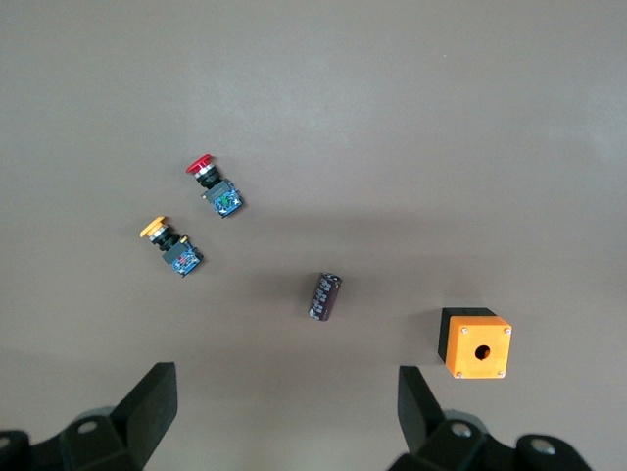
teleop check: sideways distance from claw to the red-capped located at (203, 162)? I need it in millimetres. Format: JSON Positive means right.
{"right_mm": -127}

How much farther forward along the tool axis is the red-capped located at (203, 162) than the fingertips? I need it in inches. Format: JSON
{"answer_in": 12.9}

